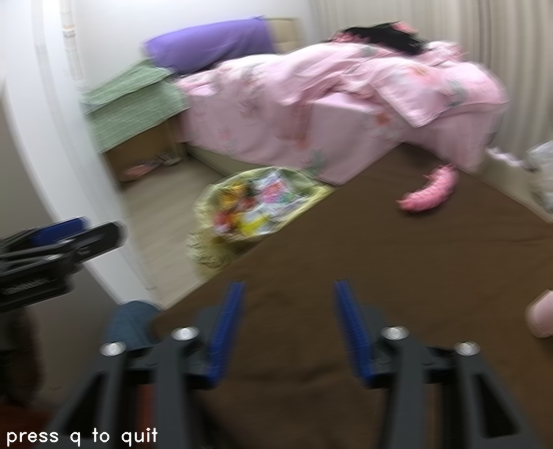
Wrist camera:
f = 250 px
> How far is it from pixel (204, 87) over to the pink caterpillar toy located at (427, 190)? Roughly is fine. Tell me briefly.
Around 57 inches.
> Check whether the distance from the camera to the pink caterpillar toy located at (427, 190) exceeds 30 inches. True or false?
False
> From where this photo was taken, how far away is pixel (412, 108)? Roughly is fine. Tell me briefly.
16 inches, roughly.
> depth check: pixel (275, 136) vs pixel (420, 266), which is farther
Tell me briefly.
I'd go with pixel (275, 136).
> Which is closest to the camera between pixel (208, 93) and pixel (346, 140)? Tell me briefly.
Pixel (346, 140) is closer to the camera.
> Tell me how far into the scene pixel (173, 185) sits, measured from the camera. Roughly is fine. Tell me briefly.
Roughly 63 inches from the viewpoint.
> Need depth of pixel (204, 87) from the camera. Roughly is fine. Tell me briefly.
The depth is 53 inches.
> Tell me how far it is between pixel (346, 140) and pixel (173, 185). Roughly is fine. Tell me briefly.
About 52 inches apart.
